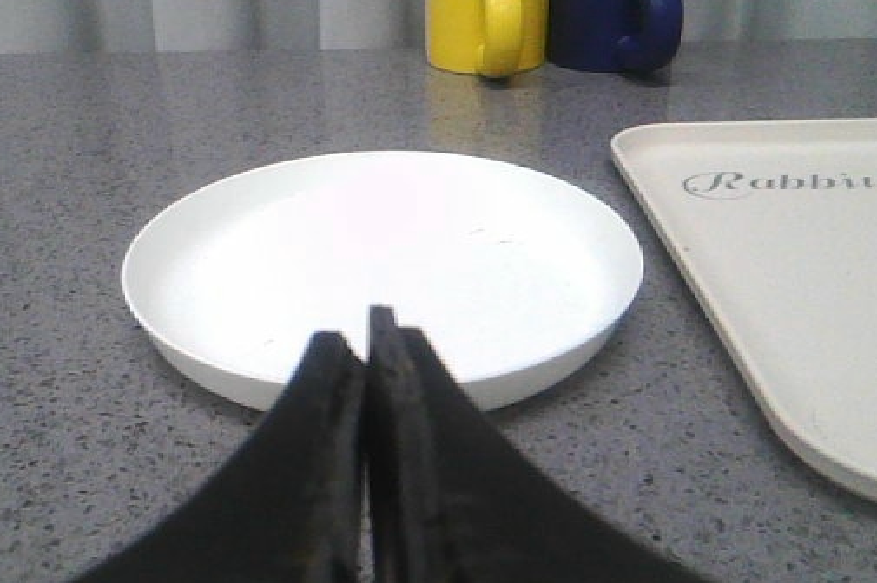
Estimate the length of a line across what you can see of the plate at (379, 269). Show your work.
Physical span ≈ 17.6 cm
Opposite edges: (120, 281), (641, 281)
Apparent span = 641 - 120 = 521 px
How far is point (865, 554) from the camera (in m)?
0.20
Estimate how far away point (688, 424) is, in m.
0.24
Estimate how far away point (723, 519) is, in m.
0.21
